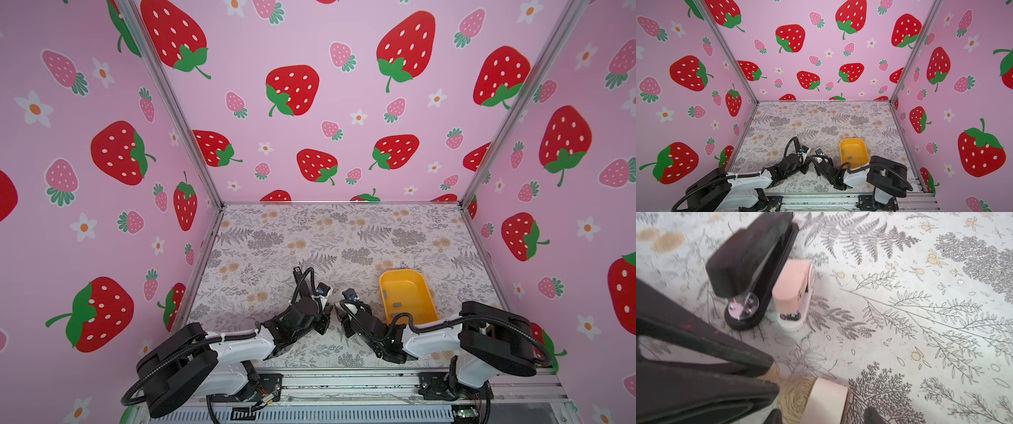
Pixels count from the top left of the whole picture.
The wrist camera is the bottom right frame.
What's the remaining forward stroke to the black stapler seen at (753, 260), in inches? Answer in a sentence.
The forward distance from the fingertips along the tool axis to the black stapler seen at (753, 260) is 4.3 inches.

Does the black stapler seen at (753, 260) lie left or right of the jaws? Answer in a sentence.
To line up with the black stapler seen at (753, 260), the gripper must shift left.

